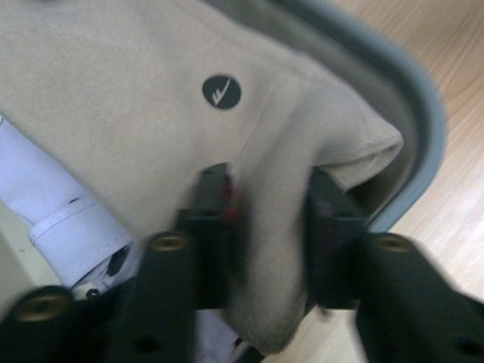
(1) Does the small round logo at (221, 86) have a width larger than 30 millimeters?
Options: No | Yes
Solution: No
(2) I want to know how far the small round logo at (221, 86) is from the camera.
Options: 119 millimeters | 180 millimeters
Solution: 119 millimeters
